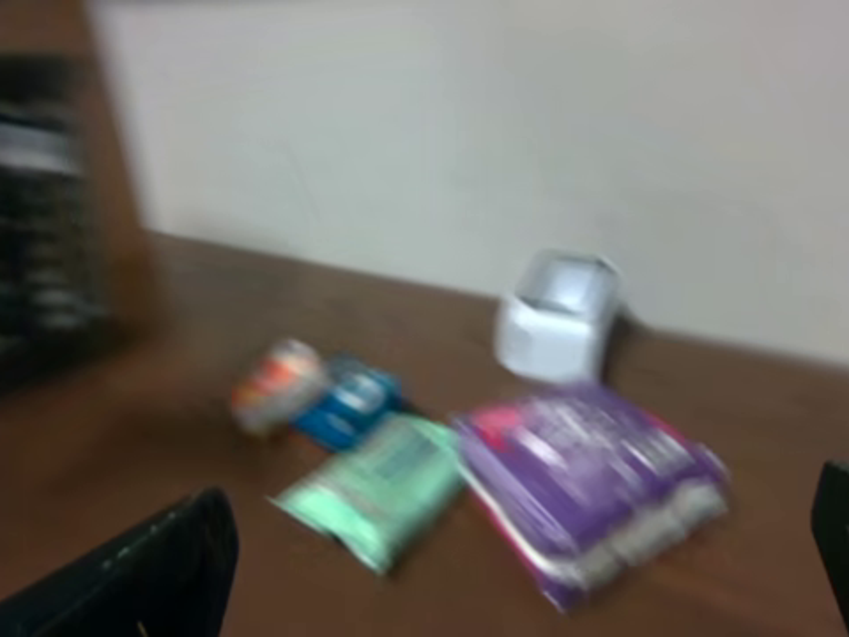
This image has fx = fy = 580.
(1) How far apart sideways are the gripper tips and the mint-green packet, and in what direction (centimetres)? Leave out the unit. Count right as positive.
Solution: -8.1
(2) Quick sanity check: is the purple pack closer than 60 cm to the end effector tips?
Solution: Yep
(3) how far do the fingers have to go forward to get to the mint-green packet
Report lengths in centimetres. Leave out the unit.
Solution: 20.1
